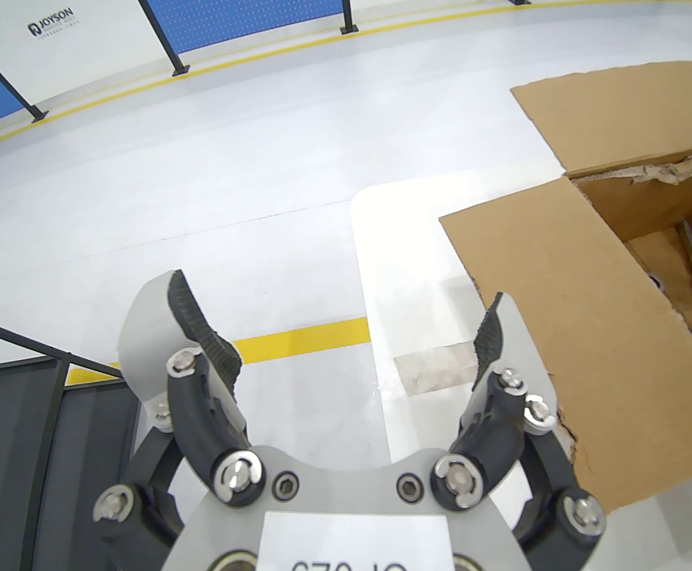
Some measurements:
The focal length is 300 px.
From the dark rack @ (29, 437) to the point at (59, 252) it is 118.5 cm.
The dark rack @ (29, 437) appears at a camera distance of 68.5 cm.
The distance from the camera to the point at (163, 198) is 156.1 cm.
In camera coordinates, the point at (59, 252) has a depth of 146.2 cm.
The depth of the point at (609, 137) is 27.0 cm.
The distance from the camera to the point at (188, 55) comes out to 233.1 cm.
